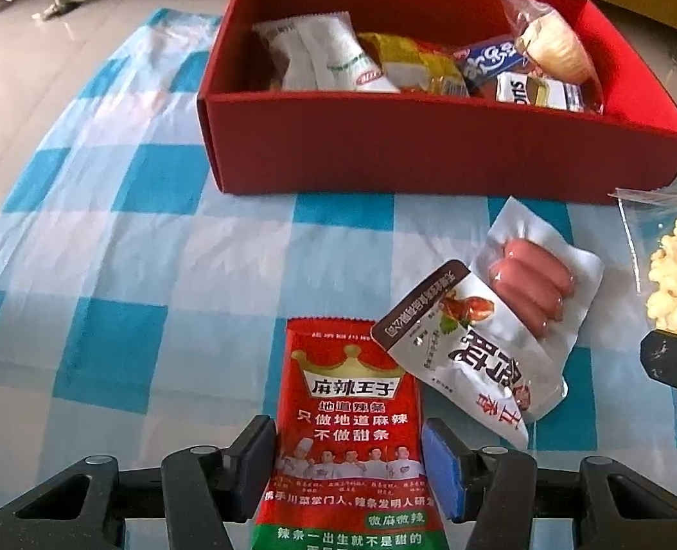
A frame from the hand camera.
Do you have the blue-and-white tablecloth in sight? Yes.
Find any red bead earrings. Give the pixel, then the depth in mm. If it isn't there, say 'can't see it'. can't see it
What's the range from the camera to the sausage pack at column 536, row 283? Tell me briefly. If it isn't there, say 'can't see it'. About 228mm from the camera.
Is the spot at column 484, row 114 at less than 100mm from the camera? No.
Where in the image can you see a grey-white packet? If it isn't there, say 'can't see it'. column 455, row 360
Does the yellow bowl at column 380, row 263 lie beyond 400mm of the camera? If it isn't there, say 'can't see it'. can't see it
Find the red spicy-strip packet and give the pixel. If it isn't there, say 'can't see it'. column 349, row 431
